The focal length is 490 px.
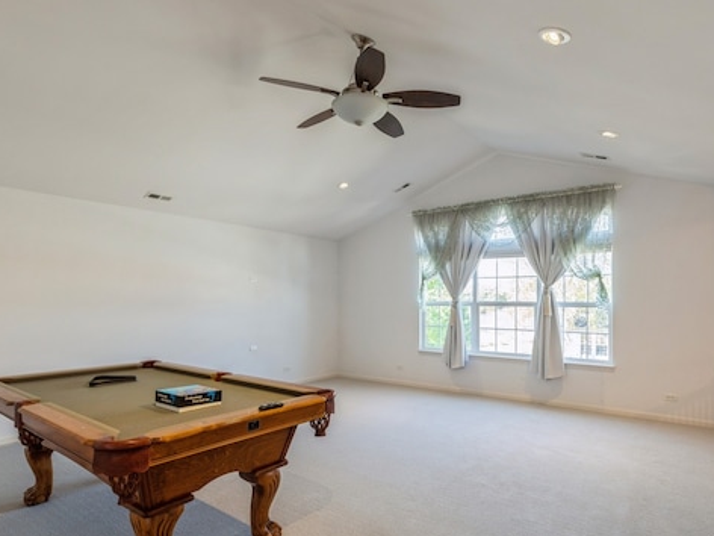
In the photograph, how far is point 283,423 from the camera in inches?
96.7

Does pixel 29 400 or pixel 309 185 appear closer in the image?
pixel 29 400

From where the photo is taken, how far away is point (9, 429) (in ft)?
15.1

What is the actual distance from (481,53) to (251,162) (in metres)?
2.73

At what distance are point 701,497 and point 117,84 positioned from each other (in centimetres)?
489

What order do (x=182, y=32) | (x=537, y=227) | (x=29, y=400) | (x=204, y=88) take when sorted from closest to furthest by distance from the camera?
(x=29, y=400), (x=182, y=32), (x=204, y=88), (x=537, y=227)

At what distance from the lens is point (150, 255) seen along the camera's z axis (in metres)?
5.67

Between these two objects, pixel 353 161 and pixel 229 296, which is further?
pixel 229 296

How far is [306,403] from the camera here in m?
2.58

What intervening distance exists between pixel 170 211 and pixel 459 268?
12.1 ft

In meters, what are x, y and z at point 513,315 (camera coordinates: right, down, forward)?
(2.03, 0.62, 6.27)

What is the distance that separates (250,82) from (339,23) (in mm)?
930

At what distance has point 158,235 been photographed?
574cm

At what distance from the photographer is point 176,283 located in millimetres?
5903

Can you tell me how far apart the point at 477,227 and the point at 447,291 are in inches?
39.6

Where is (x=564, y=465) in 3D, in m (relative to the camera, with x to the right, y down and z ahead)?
(1.65, 1.56, 3.81)

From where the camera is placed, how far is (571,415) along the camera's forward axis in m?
5.31

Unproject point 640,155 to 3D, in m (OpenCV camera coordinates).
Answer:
(2.65, -1.05, 4.44)

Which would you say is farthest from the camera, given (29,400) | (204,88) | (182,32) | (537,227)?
(537,227)

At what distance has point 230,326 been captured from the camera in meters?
6.49

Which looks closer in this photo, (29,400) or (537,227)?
(29,400)

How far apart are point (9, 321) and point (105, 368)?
139cm

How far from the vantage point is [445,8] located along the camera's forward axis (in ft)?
8.30
